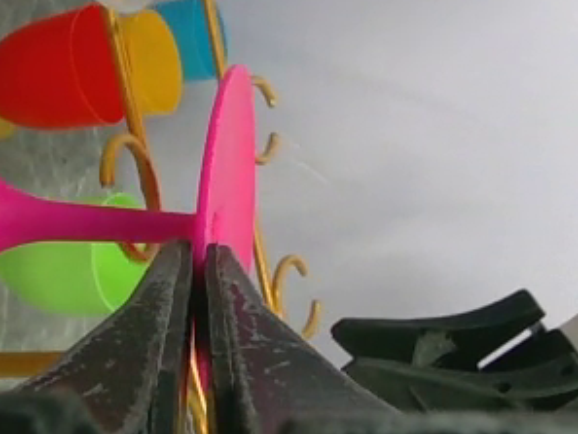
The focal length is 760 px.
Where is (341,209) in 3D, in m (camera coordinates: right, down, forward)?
(0.054, -0.009, 0.830)

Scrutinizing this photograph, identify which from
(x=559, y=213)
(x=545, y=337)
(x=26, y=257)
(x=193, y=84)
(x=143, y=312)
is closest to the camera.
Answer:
(x=143, y=312)

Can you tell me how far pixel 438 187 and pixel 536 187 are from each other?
0.09m

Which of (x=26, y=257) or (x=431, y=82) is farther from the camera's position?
(x=431, y=82)

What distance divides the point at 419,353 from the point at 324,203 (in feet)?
1.26

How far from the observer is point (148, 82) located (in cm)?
59.0

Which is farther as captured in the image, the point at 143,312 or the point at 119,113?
the point at 119,113

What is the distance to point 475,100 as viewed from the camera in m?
0.77

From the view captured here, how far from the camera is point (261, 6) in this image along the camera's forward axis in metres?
0.81

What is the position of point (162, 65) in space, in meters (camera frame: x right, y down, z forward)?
(-0.104, -0.124, 0.609)

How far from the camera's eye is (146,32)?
23.39 inches

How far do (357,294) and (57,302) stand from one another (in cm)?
41.4

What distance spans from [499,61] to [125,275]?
17.18 inches

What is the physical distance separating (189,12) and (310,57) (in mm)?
168

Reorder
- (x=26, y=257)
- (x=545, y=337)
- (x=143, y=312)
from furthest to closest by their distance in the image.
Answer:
(x=26, y=257) → (x=545, y=337) → (x=143, y=312)

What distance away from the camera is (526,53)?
74.9 centimetres

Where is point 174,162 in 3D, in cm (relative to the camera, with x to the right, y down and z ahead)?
(-13.4, -6.3, 87.2)

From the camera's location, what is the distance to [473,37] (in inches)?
29.82

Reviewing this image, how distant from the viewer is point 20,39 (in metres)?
0.49

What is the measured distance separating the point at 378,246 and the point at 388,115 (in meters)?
0.14

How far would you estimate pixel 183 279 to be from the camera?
0.13 meters

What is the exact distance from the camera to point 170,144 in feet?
2.85

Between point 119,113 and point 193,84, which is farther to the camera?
point 193,84
